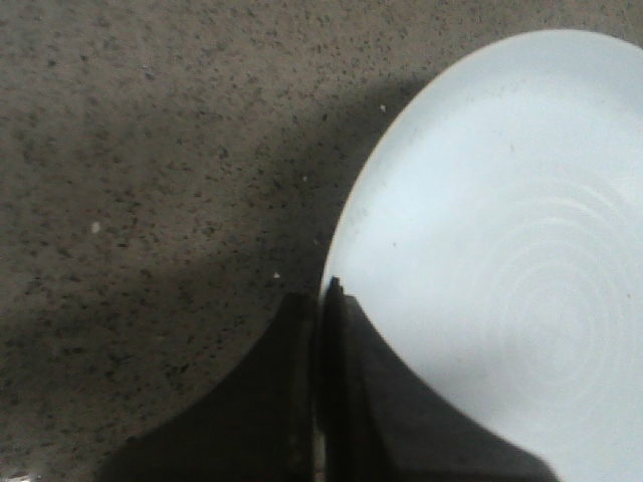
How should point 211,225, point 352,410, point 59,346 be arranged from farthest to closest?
point 211,225, point 59,346, point 352,410

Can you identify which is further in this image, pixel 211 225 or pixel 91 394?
pixel 211 225

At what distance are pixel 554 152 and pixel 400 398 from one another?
0.460 feet

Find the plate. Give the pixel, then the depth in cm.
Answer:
(502, 230), 17.2 cm

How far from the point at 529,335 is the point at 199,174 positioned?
0.419ft

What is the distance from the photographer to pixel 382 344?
3.78 inches

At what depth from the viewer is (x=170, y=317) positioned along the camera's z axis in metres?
0.164

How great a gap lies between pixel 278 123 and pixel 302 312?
0.336 feet

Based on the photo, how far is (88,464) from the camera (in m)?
0.148

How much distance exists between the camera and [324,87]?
20.5 cm

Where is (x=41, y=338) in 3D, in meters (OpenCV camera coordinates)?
(-0.084, 0.036, 0.150)

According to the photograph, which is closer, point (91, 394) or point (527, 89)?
point (91, 394)

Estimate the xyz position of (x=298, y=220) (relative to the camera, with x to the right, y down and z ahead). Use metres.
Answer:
(-0.009, 0.001, 0.188)

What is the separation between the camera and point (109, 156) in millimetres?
166

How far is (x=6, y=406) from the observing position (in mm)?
143

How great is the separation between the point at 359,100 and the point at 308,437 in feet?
0.541

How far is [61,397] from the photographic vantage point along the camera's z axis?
149 mm

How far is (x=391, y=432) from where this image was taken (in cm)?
6.6
